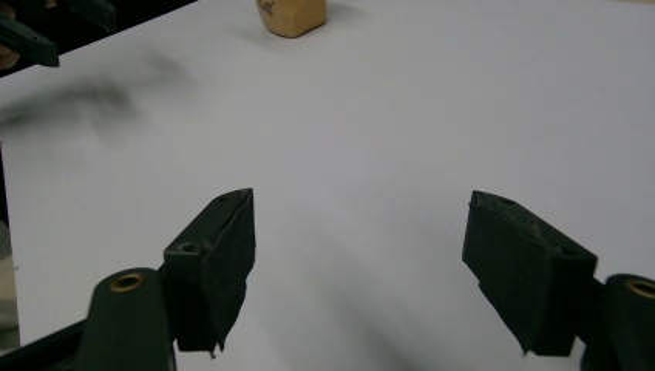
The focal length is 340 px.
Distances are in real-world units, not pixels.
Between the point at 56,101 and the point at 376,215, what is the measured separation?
1.349 feet

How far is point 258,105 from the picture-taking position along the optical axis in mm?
295

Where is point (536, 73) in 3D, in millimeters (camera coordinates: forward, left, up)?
(251, -158, 84)

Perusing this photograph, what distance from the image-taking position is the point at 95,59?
0.46m

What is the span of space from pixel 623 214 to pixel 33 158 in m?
0.44

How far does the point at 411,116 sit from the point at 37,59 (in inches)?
11.58

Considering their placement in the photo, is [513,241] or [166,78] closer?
[513,241]

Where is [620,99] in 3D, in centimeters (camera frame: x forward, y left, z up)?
(21.6, -19.0, 5.6)

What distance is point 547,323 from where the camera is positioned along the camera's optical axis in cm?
7.0

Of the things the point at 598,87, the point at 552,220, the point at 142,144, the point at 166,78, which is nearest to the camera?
the point at 552,220

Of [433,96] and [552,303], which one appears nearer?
[552,303]

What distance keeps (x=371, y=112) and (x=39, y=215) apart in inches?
10.23

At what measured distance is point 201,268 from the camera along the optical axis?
0.07 metres

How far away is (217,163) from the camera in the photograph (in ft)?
0.82

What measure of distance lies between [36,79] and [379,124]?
0.48 metres

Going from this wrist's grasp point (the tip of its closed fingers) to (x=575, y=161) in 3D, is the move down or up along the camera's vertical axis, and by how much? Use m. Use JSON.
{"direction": "up", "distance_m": 0.020}

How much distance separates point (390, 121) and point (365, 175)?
56 millimetres

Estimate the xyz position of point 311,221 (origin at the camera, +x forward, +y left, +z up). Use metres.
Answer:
(0.195, 0.009, -0.021)

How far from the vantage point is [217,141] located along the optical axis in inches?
10.62

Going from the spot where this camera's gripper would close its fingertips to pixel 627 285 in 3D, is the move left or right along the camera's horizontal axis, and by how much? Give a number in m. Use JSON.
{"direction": "right", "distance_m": 0.048}

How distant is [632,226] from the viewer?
15.7cm

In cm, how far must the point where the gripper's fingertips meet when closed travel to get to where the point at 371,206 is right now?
8.4

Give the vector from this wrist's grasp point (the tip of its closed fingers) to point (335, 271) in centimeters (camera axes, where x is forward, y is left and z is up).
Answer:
(5.8, 0.4, -3.7)

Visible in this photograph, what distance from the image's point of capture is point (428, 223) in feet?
0.59

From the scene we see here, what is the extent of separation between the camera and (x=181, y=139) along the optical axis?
0.924 feet

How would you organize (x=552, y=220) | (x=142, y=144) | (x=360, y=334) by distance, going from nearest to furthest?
(x=360, y=334) → (x=552, y=220) → (x=142, y=144)

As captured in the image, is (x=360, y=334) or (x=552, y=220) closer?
(x=360, y=334)
